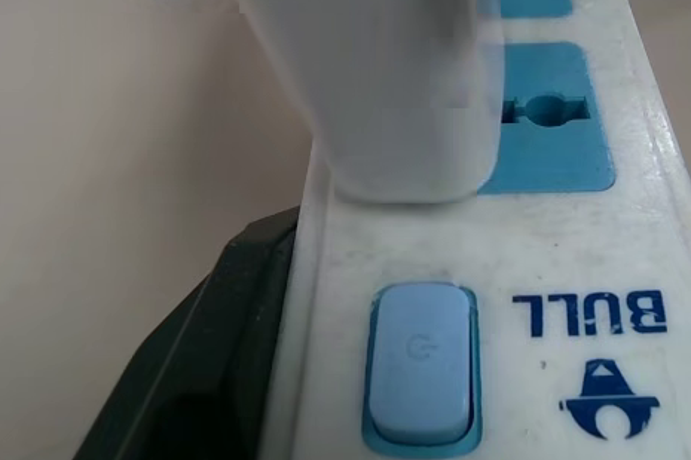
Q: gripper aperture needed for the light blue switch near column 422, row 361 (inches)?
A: Best guess: 0.5in.
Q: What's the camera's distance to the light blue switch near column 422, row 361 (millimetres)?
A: Its depth is about 68mm.
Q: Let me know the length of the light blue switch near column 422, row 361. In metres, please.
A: close to 0.018m
